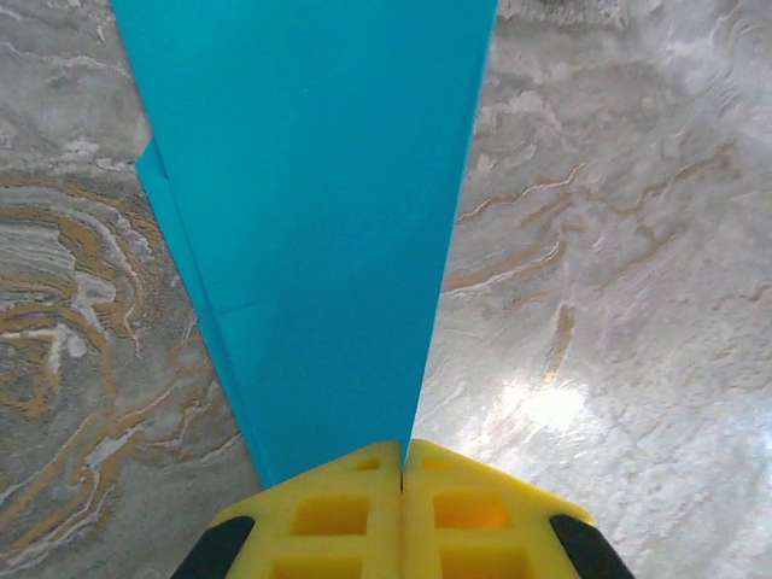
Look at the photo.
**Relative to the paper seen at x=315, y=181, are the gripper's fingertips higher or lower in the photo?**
lower

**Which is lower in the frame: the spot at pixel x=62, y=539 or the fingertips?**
the spot at pixel x=62, y=539

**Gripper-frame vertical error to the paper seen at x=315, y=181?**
up: 4.5 centimetres

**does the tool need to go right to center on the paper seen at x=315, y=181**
no

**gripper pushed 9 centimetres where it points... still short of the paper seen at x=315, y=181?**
no

